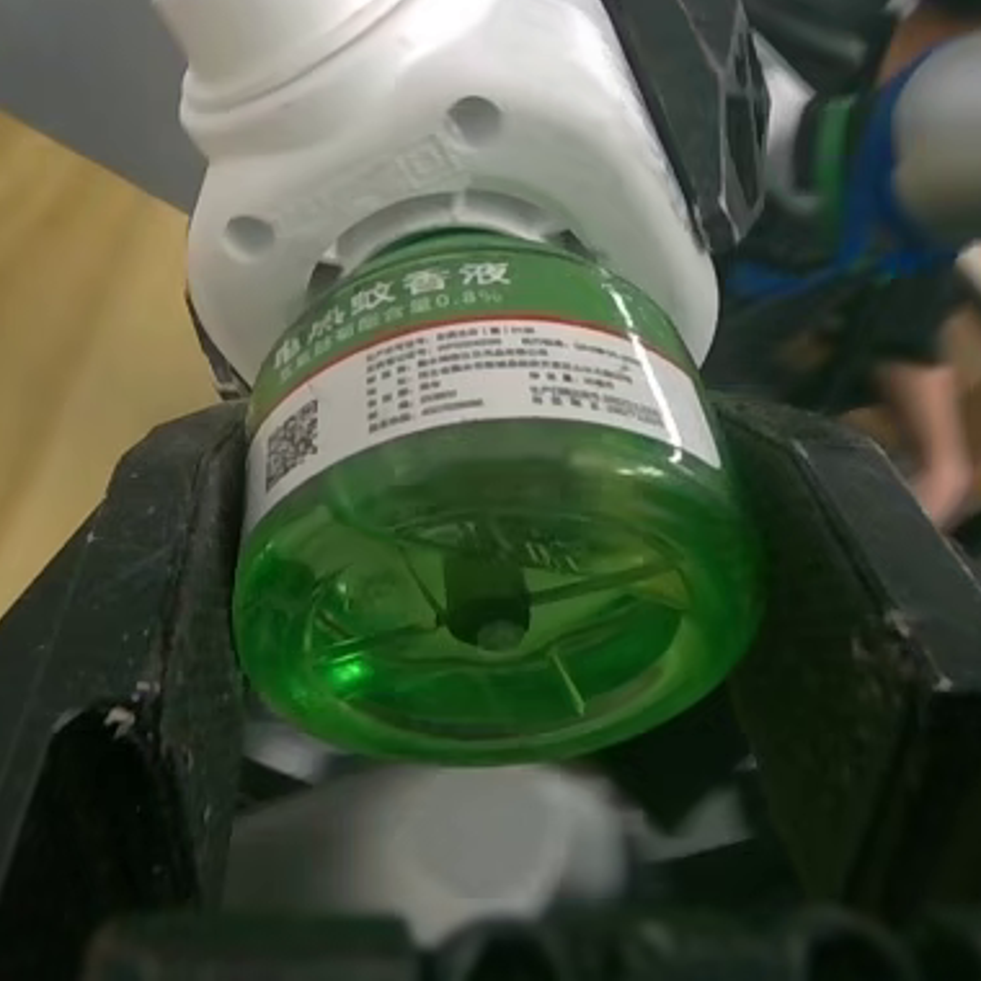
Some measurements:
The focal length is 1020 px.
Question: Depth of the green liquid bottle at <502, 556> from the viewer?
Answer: About 7.4 centimetres from the camera.

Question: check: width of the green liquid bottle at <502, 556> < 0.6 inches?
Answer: No.

